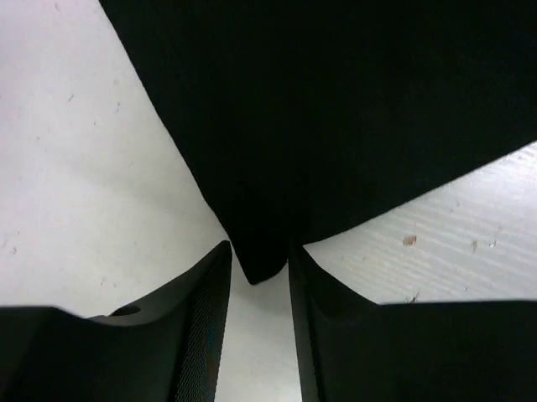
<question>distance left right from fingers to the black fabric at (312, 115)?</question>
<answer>2.3 centimetres to the right</answer>
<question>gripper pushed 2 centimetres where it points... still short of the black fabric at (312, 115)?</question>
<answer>Yes</answer>
